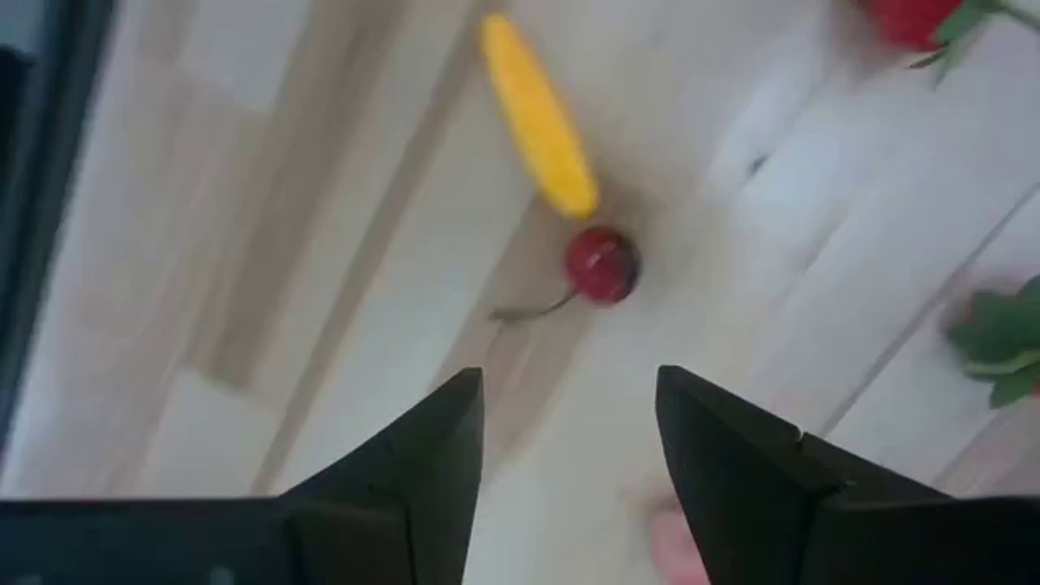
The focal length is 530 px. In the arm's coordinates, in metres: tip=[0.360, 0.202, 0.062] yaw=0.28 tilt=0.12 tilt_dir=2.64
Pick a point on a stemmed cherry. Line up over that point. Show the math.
Stemmed cherry: pixel (602, 265)
Going straight down, the gripper lands at: (571, 293)
Error right in the image ≈ 0.008 m
Error up in the image ≈ 0.013 m
Image right, in the arm's axes = (cos(yaw), sin(yaw)) = (cos(0.28), sin(0.28)) = (0.961, 0.276)
Image up, in the arm's axes = (-sin(yaw), cos(yaw)) = (-0.276, 0.961)
Move = error right · image right + error up · image up = 0.008 · (0.961, 0.276) + 0.013 · (-0.276, 0.961) = (0.004, 0.015) m
New position = tip + move = (0.360, 0.202) + (0.004, 0.015) = (0.364, 0.217) m
Length of the move = √(0.004² + 0.015²) = 0.016 m
Lined up already (within 0.02 m)? 0.016 < 0.02, so yes
